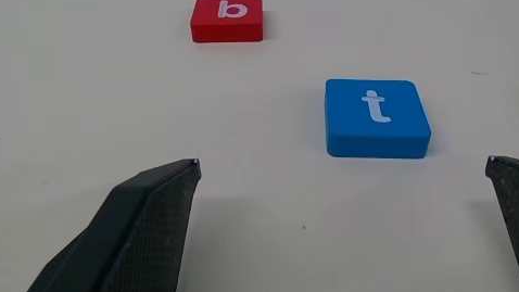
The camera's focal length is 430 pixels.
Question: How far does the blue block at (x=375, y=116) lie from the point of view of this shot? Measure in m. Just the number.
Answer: 0.130

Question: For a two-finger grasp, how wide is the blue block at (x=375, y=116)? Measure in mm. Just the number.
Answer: 30

